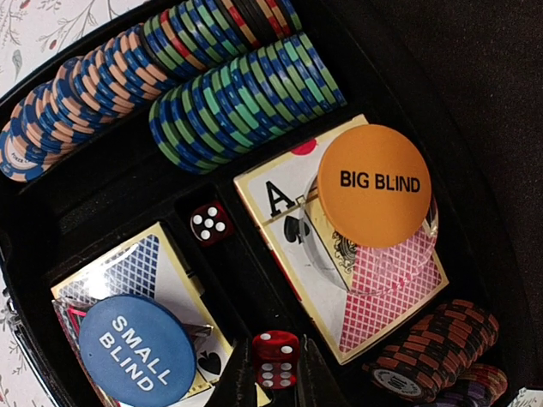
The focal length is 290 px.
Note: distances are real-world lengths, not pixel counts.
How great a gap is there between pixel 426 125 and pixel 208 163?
9.3cm

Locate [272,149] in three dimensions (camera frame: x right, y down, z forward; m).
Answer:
(0.000, -0.022, 0.119)

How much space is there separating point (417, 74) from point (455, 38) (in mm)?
25

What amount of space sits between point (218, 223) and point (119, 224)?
0.044 metres

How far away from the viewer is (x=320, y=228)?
11.1 centimetres

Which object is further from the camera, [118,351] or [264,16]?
[264,16]

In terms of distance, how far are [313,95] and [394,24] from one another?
0.057 m

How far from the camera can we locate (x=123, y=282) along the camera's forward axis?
106 millimetres

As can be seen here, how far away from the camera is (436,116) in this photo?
4.37 inches

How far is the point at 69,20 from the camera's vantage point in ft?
0.468

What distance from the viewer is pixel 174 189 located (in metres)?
0.120

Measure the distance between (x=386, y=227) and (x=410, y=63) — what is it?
7.5 centimetres

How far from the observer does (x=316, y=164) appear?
4.63 inches

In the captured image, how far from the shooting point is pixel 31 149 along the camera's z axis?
0.100m

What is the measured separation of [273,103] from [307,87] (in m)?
0.016

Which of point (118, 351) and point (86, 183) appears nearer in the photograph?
point (118, 351)

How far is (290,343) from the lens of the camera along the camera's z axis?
85 mm

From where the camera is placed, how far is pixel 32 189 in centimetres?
11.0

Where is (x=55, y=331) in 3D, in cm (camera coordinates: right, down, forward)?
(-9.7, 5.7, 9.7)

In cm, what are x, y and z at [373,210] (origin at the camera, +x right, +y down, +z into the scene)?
(3.8, 0.3, 10.4)
